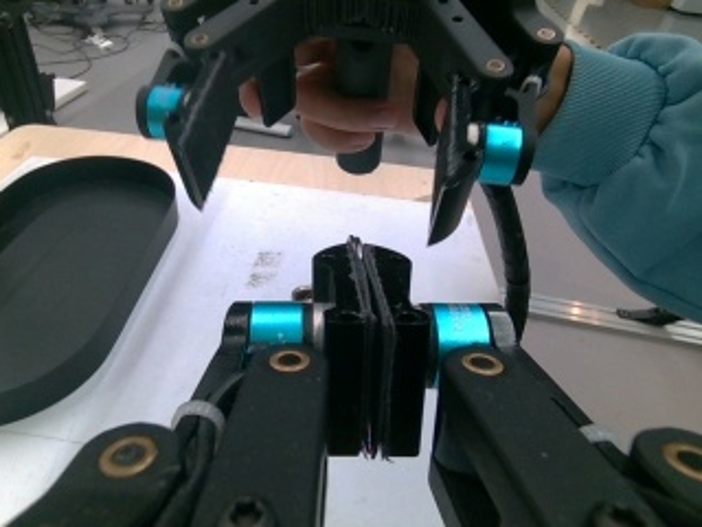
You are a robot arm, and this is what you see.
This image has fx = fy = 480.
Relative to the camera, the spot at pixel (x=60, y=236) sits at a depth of 41.0 cm.
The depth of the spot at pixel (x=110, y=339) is 32.4 cm.
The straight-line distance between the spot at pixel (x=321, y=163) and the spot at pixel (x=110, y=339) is 36.4 cm.
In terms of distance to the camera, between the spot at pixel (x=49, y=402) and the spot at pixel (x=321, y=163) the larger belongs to the spot at pixel (x=321, y=163).
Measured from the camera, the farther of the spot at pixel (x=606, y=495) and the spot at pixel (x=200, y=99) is the spot at pixel (x=200, y=99).
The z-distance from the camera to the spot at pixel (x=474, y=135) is 13.2 cm.
